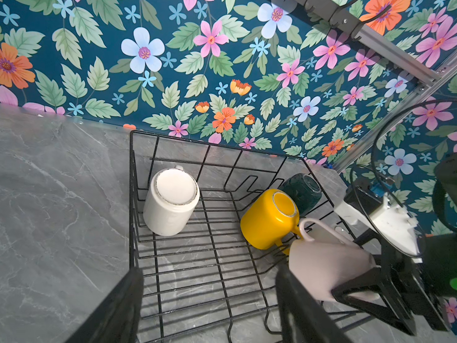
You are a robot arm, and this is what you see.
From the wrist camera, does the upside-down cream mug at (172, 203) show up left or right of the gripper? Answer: left
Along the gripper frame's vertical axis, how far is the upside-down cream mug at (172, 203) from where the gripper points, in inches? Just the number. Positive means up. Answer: -4
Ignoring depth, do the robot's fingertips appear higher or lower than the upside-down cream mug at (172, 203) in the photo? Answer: lower
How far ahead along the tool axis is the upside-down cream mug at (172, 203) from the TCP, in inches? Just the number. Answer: 7
